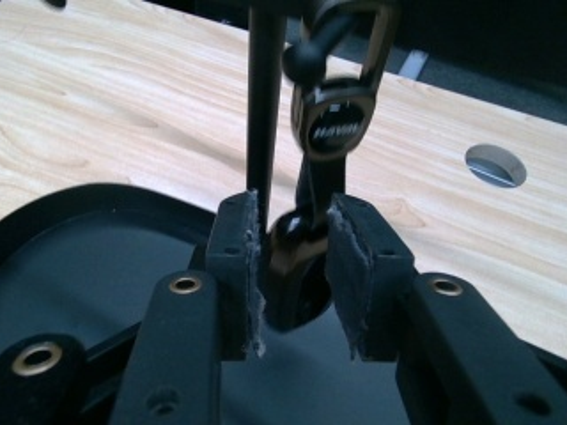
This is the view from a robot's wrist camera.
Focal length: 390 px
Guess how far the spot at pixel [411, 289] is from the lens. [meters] 0.08 meters.
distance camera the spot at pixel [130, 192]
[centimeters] 24 centimeters.
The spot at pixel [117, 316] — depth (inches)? 9 inches.
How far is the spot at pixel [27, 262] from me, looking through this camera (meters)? 0.24 meters.
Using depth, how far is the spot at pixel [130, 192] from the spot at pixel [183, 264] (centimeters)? 6 centimeters.
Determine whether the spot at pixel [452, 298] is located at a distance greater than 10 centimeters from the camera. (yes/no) No.
